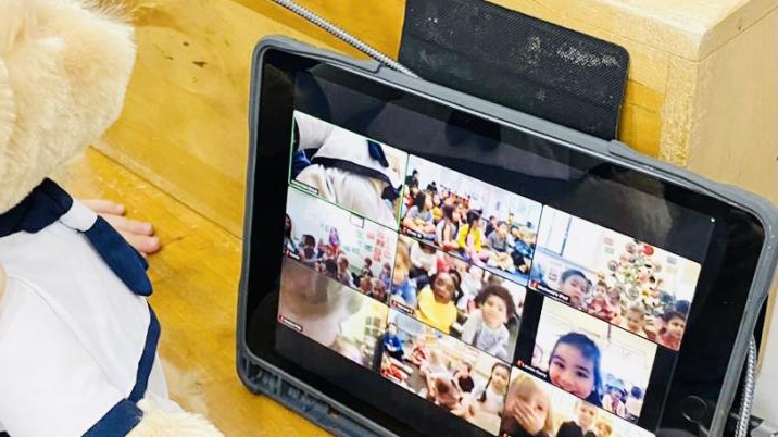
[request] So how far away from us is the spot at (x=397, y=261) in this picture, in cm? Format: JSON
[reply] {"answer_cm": 68.8}
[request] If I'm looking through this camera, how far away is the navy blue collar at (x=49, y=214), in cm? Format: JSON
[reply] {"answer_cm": 57.9}
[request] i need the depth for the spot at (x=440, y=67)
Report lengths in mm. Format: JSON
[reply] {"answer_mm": 658}
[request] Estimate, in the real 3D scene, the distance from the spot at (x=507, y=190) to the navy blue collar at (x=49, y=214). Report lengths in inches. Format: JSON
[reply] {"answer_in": 7.2}
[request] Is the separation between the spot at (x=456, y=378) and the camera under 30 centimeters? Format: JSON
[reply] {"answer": false}
